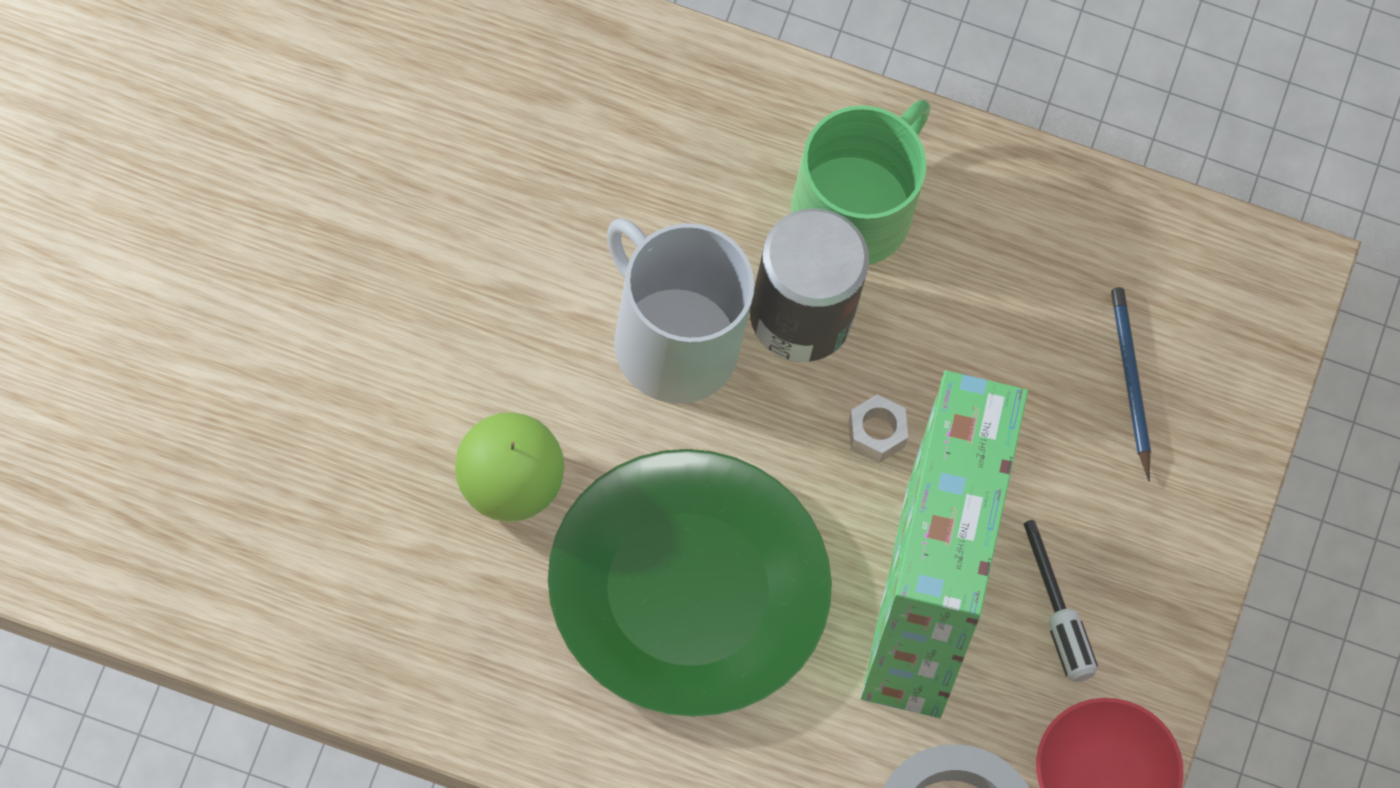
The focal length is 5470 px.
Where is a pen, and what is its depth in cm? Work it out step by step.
Position in the image: (1131, 377)
Opposite edges: (1117, 287), (1149, 481)
Apparent size = √((1149 - 1117)² + (481 - 287)²) = 197 px
Physical size ≈ 14.7 cm
Depth = focal length × physical size / apparent size = 5470 × 14.7 / 197 = 408.2 cm
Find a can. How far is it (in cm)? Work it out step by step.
Position in the image: (808, 285)
Opposite edges: (758, 271), (859, 299)
Apparent size = √((859 - 758)² + (299 - 271)²) = 105 px
Physical size ≈ 7.3 cm
Depth = focal length × physical size / apparent size = 5470 × 7.3 / 105 = 380.3 cm
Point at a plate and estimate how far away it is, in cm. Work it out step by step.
Position in the image: (689, 582)
Opposite edges: (552, 546), (826, 618)
Apparent size = √((826 - 552)² + (618 - 546)²) = 283 px
Physical size ≈ 19.7 cm
Depth = focal length × physical size / apparent size = 5470 × 19.7 / 283 = 380.8 cm
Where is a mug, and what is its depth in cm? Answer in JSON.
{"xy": [680, 309], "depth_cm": 388.6}
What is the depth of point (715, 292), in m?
3.87
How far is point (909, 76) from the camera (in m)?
4.84
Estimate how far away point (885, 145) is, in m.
3.91
